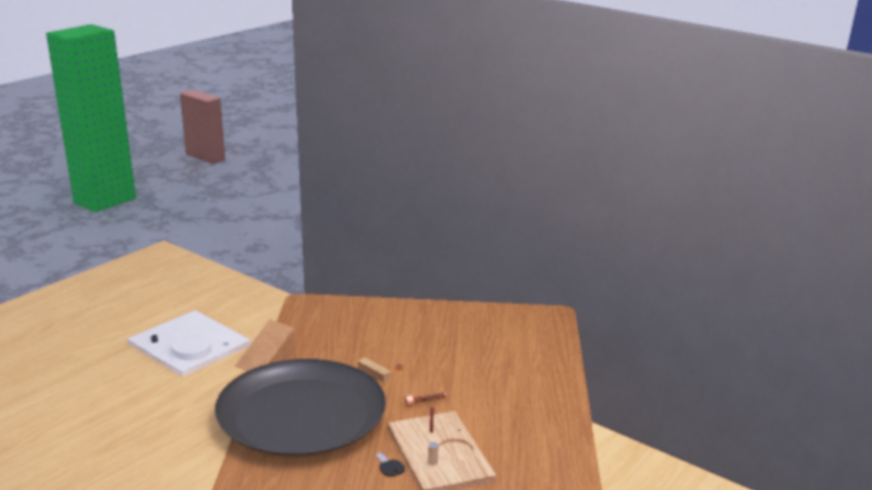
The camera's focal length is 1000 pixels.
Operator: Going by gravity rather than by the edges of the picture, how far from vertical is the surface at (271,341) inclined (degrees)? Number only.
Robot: 63
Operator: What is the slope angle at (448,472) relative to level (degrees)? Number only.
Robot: 0
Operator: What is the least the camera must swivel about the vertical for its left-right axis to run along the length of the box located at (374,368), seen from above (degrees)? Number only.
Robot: 43
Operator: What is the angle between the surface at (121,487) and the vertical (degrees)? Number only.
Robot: 90
